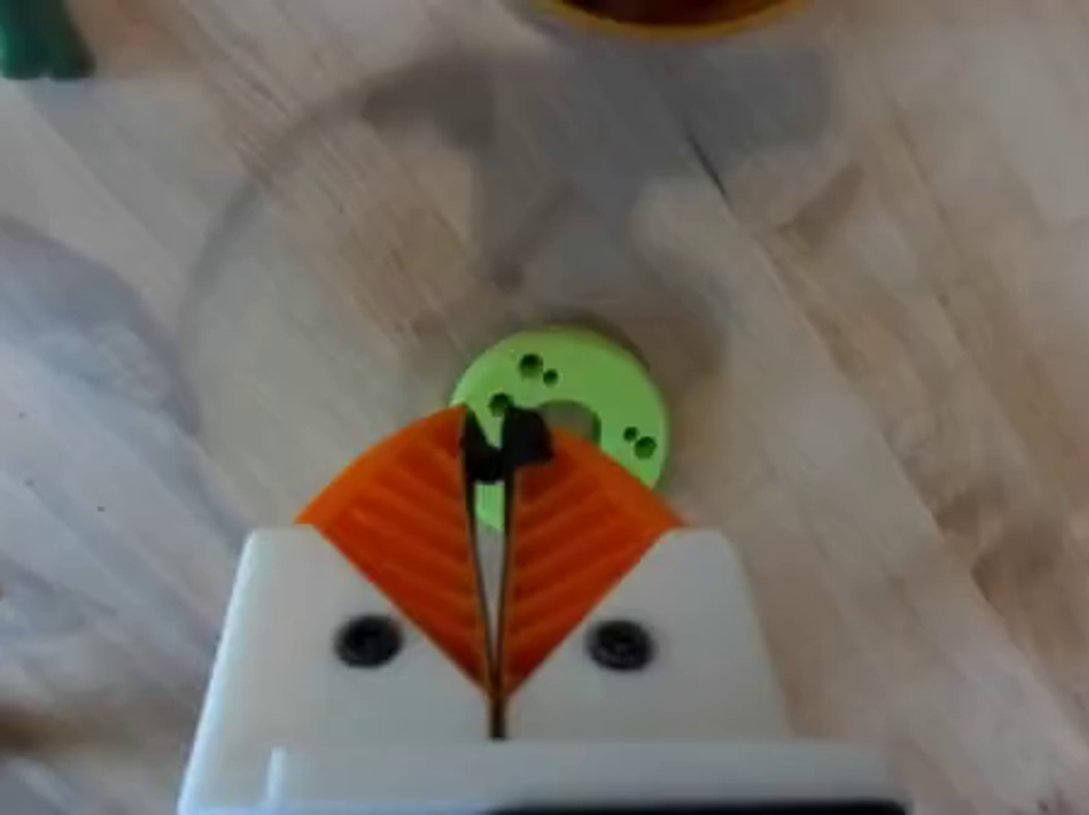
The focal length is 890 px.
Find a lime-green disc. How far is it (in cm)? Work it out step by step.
Pixel: (593, 401)
Edge pixels: (471, 368), (666, 420)
Size in the image = sqrt((666 - 471)**2 + (420 - 368)**2) = 202 px
Physical size ~ 8.0 cm
Depth = focal length * physical size / size in the image = 890 * 8.0 / 202 = 35.2 cm
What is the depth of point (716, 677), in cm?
12.0
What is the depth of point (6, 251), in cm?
34.2
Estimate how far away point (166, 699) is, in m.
0.404
